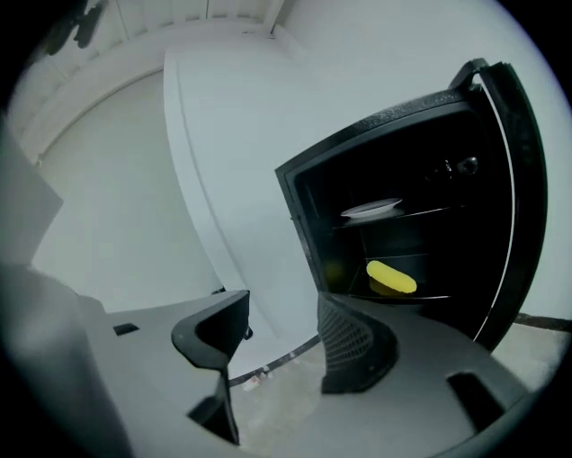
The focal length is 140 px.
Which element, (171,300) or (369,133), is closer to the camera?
(369,133)

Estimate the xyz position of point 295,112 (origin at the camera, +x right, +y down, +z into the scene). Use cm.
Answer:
(6.0, -75.0, 70.7)

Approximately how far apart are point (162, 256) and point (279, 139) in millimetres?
1017

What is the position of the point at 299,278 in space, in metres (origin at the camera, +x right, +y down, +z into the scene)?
(0.079, 0.282, 0.746)

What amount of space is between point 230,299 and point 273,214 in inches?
24.57

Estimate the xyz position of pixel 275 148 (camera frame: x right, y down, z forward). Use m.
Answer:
(-0.057, -0.440, 0.680)

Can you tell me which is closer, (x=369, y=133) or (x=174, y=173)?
(x=369, y=133)

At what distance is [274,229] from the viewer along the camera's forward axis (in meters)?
0.69

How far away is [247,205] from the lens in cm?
63.9

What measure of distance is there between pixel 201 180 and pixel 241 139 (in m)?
0.30

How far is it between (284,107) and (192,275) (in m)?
1.24

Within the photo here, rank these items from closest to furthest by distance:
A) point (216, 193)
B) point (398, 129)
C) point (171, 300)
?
point (398, 129) → point (216, 193) → point (171, 300)

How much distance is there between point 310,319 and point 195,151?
3.833ft

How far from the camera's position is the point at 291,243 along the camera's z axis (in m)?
0.72

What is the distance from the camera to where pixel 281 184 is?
276 millimetres

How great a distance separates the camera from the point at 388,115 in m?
0.12

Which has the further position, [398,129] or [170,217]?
[170,217]

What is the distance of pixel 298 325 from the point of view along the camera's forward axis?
0.76m

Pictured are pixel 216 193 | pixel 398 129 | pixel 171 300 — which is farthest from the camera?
pixel 171 300

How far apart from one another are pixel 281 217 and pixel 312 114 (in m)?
0.70

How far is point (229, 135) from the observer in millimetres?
591

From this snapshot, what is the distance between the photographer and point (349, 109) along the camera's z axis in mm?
592

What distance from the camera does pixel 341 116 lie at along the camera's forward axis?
61.9cm
